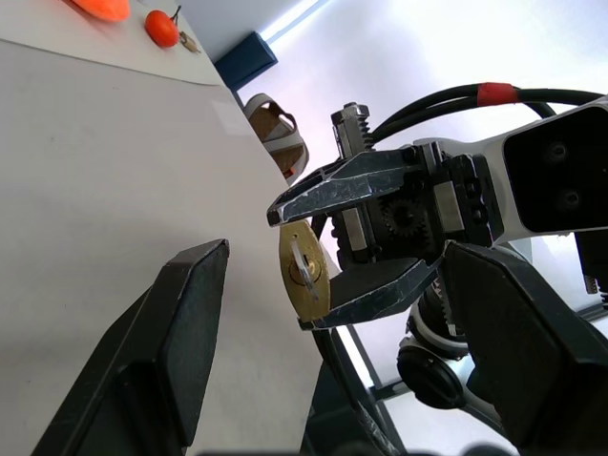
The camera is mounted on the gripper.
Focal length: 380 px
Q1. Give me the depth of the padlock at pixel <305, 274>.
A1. 9.4 centimetres.

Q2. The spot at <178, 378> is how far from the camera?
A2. 6.6 centimetres.

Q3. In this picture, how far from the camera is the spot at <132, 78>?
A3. 40.0 centimetres.

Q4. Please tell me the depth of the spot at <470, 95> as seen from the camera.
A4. 16.5 centimetres.

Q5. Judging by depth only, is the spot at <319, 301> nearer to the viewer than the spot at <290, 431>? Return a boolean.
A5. True

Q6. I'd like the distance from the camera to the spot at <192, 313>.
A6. 7.3 centimetres.

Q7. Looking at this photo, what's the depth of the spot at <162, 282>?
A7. 7.4 centimetres.

